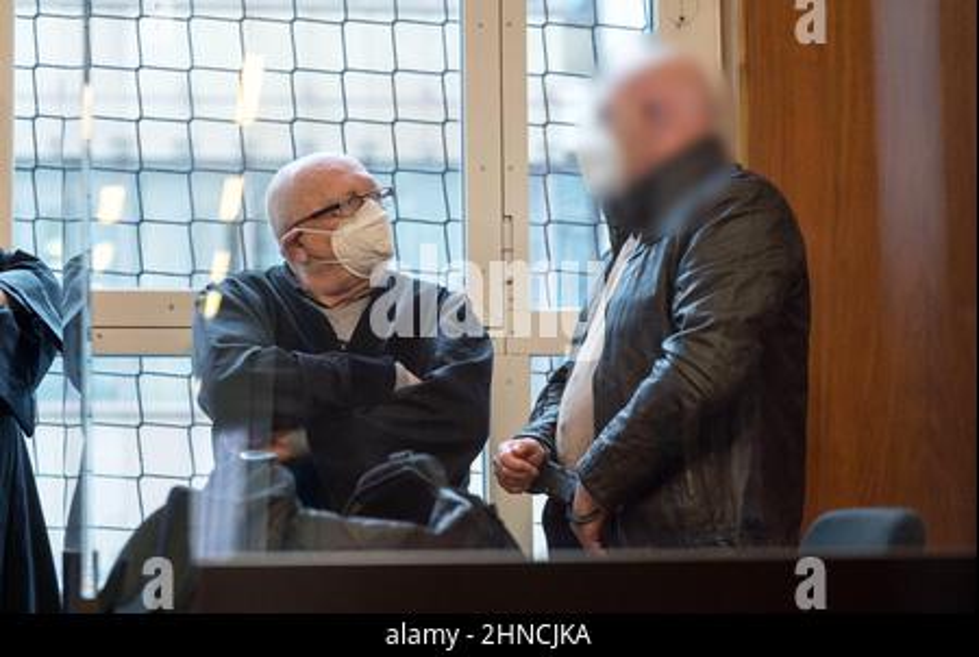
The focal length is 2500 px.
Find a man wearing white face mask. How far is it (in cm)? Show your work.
Pixel: (333, 342)
Endpoints: (277, 177), (381, 460)
Apparent span = √((381 - 277)² + (460 - 177)²) = 302 px
Actual span ≈ 48.6 cm
Depth = focal length · actual span / apparent span = 2500 · 48.6 / 302 = 402.3 cm
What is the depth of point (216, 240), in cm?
411.5
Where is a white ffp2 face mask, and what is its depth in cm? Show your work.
Pixel: (360, 240)
Endpoints: (312, 262), (390, 225)
Apparent span = √((390 - 312)² + (262 - 225)²) = 86 px
Actual span ≈ 14.3 cm
Depth = focal length · actual span / apparent span = 2500 · 14.3 / 86 = 415.7 cm
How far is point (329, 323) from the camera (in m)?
4.05
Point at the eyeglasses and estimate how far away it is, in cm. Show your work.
Pixel: (349, 205)
Endpoints: (294, 225), (392, 190)
Apparent span = √((392 - 294)² + (225 - 190)²) = 104 px
Actual span ≈ 17.3 cm
Depth = focal length · actual span / apparent span = 2500 · 17.3 / 104 = 415.9 cm
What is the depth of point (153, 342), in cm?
412.1
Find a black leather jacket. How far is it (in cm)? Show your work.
Pixel: (697, 364)
Endpoints: (679, 547), (719, 146)
Apparent span = √((719 - 679)² + (547 - 146)²) = 403 px
Actual span ≈ 63.3 cm
Depth = focal length · actual span / apparent span = 2500 · 63.3 / 403 = 392.7 cm
